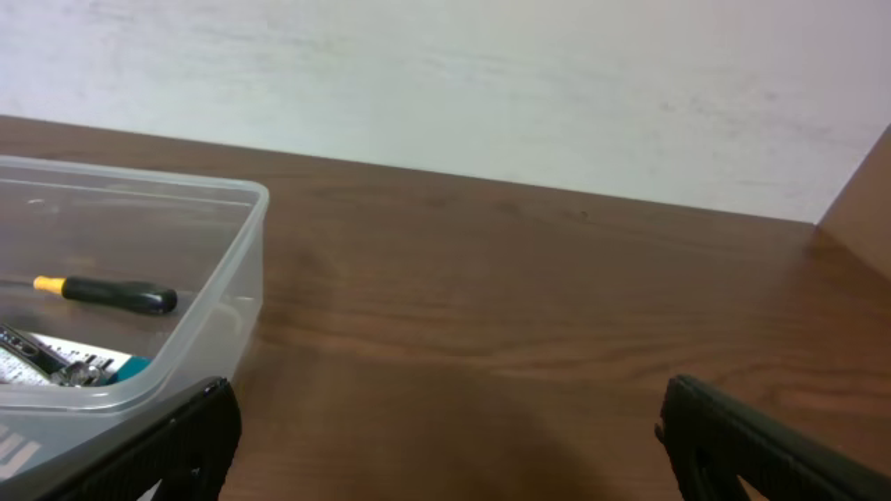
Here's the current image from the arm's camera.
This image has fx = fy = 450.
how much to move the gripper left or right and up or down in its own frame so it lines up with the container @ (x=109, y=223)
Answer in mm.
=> Left by 240 millimeters; down by 46 millimeters
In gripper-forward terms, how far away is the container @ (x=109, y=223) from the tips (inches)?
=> 8.9 inches
